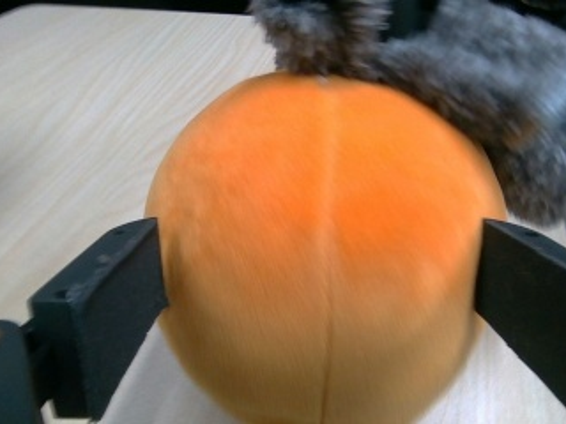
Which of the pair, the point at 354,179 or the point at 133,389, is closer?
the point at 354,179

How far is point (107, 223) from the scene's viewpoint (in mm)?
219

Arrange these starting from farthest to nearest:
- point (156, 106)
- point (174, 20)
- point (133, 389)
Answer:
1. point (174, 20)
2. point (156, 106)
3. point (133, 389)

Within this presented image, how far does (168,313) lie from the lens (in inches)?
3.66

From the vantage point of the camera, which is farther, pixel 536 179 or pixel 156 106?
pixel 156 106

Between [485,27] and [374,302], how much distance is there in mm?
85

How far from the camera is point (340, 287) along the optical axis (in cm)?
7.9

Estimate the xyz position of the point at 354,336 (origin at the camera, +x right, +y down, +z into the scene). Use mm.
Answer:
(15, 26, 79)

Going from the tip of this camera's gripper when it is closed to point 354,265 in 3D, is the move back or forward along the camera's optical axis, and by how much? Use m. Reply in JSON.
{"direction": "back", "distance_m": 0.034}

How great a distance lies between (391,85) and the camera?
0.11 meters

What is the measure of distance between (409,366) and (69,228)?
202mm

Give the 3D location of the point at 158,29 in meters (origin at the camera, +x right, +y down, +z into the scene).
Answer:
(-0.141, -0.207, 0.431)

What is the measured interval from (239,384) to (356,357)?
2.7cm

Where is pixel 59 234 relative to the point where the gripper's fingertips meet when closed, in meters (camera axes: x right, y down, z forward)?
(-0.136, 0.005, 0.102)

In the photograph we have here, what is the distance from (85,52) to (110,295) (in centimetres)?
41.2

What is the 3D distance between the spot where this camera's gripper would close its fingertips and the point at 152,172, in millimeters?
170

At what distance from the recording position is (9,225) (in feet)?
0.73

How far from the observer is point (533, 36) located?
0.340 feet

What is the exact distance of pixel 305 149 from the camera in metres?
0.08

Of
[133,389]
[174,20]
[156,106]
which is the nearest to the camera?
[133,389]

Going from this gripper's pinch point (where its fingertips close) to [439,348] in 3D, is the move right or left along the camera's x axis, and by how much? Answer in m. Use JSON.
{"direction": "right", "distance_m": 0.025}

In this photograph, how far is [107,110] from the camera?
0.31 m

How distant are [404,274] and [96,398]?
6.1 cm

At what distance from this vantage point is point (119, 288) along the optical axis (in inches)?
2.75

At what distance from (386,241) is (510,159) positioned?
54 millimetres

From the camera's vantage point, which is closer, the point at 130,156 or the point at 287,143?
the point at 287,143

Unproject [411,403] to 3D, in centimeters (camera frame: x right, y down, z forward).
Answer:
(2.9, 4.3, 8.6)
